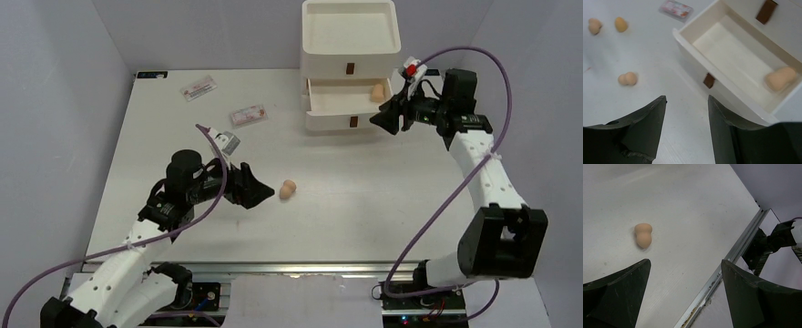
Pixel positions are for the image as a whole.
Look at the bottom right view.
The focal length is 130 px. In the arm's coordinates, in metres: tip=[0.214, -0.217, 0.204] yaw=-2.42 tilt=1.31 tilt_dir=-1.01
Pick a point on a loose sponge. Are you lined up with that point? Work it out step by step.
Loose sponge: pixel (643, 235)
Going straight down, the gripper lands at: (646, 281)
Error right in the picture: about -0.026 m
Error up in the picture: about 0.093 m
Picture right, in the arm's axes = (cos(yaw), sin(yaw)) = (cos(-2.42), sin(-2.42)) = (-0.751, -0.661)
Picture up, in the arm's axes = (-sin(yaw), cos(yaw)) = (0.661, -0.751)
Move = error right * picture right + error up * picture up = -0.026 * (-0.751, -0.661) + 0.093 * (0.661, -0.751) = (0.081, -0.053) m
New position = tip + move = (0.214, -0.217) + (0.081, -0.053) = (0.295, -0.270) m
Length of the move = sqrt(0.081^2 + (-0.053)^2) = 0.097 m
Lined up (within 0.02 m)? 0.097 >= 0.02, so no
